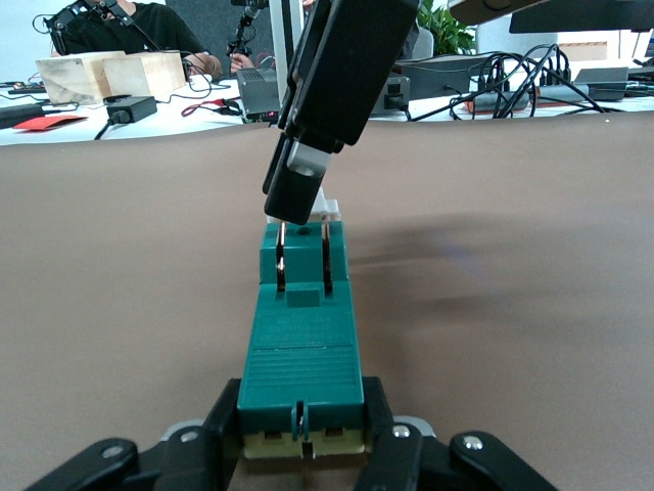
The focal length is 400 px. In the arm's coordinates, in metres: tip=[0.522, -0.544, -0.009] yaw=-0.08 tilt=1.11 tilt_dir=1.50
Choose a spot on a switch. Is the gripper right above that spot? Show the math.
Switch: at (304, 353)
Going straight down, the gripper lands at: (305, 399)
Error right in the picture: about 0.002 m
Error up in the picture: about -0.005 m (measured in the arm's xy plane; from this camera angle, the point appears above the landing spot)
Picture right, in the arm's axes = (cos(yaw), sin(yaw)) = (cos(-0.08), sin(-0.08)) = (0.997, -0.080)
Picture up, in the arm's axes = (-sin(yaw), cos(yaw)) = (0.080, 0.997)
Move = error right * picture right + error up * picture up = 0.002 * (0.997, -0.080) + (-0.005) * (0.080, 0.997) = (0.002, -0.005) m
Target = tip + move = (0.522, -0.544) + (0.002, -0.005) = (0.524, -0.549) m
Distance to move = sqrt(0.002^2 + (-0.005)^2) = 0.005 m
Lined up (within 0.02 m)? 0.005 < 0.02, so yes
